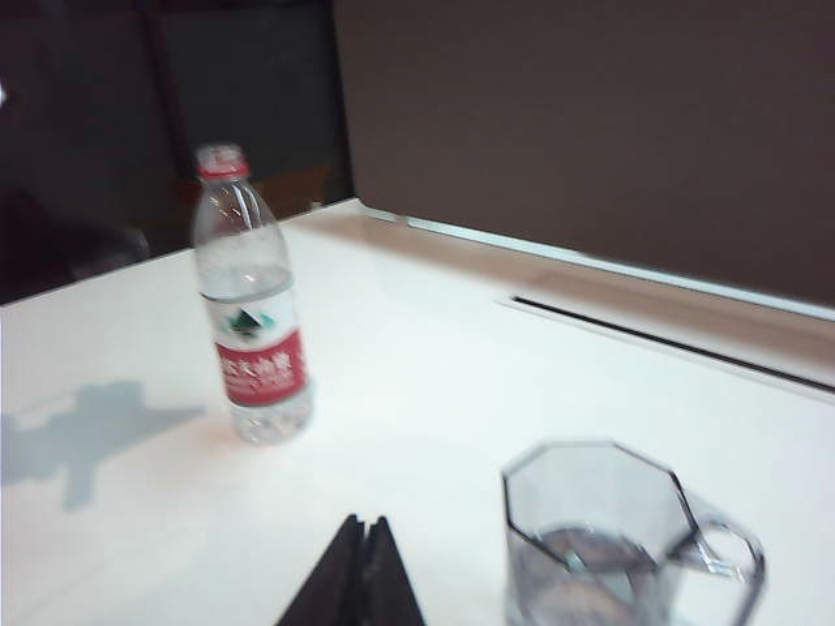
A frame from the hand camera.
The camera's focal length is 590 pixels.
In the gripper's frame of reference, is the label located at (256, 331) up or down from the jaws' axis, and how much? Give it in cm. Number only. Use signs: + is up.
-15.4
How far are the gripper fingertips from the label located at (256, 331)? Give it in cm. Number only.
35.1
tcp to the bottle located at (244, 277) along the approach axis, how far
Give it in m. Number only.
0.299
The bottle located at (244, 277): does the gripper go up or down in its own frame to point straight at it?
down
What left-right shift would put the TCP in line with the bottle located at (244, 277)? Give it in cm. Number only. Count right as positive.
-12.3
